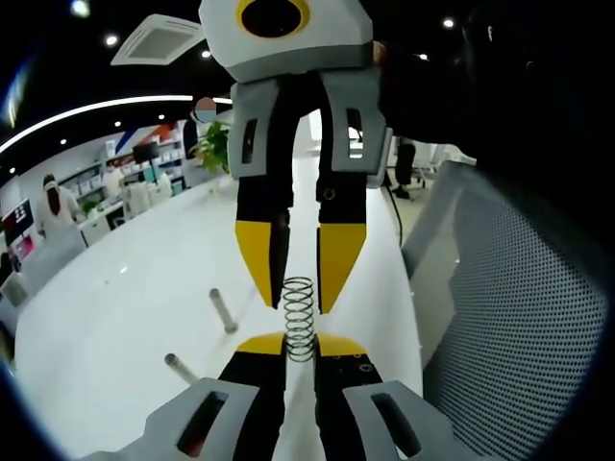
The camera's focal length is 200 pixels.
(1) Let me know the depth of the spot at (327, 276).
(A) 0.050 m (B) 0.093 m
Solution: B
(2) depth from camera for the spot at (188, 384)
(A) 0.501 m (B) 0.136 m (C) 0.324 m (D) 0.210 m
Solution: B
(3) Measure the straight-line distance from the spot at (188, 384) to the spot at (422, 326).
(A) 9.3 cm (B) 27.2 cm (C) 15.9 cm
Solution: B
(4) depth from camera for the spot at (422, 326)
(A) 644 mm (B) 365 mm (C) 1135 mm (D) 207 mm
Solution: D
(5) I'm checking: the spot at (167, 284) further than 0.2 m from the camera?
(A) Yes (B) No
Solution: A
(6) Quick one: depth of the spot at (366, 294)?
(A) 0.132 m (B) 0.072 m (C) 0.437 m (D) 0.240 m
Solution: D
